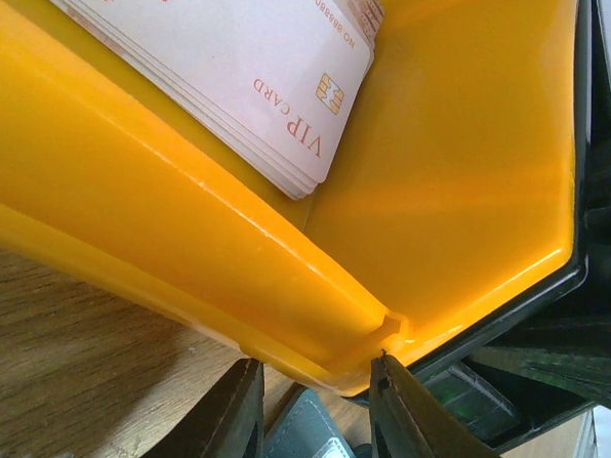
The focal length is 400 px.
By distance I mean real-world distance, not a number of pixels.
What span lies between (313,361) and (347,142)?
0.258ft

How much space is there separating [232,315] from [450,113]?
87 millimetres

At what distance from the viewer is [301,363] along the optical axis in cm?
8.8

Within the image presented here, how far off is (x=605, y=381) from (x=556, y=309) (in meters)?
0.03

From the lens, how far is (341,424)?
0.485 ft

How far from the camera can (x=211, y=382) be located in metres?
0.11

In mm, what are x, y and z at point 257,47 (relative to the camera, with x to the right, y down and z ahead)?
(-13, -49, 109)

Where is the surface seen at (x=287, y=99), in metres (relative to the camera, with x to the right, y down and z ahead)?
(-0.005, -0.037, 0.117)

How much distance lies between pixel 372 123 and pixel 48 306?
0.351ft

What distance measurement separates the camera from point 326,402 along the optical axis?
14.2 centimetres

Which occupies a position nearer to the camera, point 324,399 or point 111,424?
point 111,424

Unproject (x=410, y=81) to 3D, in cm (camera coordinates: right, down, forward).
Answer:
(3.5, -5.0, 13.5)

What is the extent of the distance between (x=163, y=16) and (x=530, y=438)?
0.660 feet

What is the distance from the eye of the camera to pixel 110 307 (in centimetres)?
9.0

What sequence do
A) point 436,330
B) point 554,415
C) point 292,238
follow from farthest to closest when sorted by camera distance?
1. point 554,415
2. point 436,330
3. point 292,238

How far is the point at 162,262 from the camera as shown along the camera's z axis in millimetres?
63

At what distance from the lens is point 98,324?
0.290 feet

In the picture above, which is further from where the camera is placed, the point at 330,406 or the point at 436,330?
the point at 330,406

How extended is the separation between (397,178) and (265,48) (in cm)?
5.2

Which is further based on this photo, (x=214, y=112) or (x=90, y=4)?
(x=214, y=112)

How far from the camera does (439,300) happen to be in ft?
0.30

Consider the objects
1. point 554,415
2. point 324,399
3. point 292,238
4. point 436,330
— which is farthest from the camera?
point 554,415

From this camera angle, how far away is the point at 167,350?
9.9 cm
